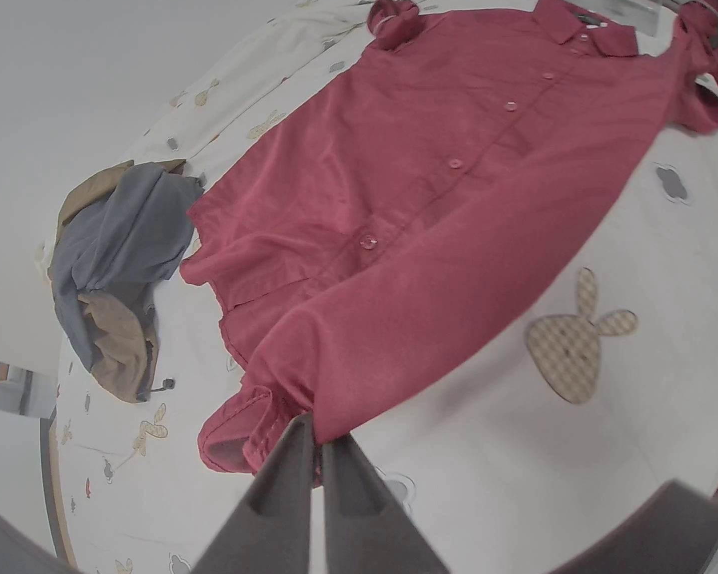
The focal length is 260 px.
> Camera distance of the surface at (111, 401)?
0.279 m
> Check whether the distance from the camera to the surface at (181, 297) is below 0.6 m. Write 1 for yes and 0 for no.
1
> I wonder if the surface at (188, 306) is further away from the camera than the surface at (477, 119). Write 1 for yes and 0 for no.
1
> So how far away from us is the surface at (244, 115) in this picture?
0.466 m
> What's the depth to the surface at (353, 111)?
0.279 m
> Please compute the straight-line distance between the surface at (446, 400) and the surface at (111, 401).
0.480 m
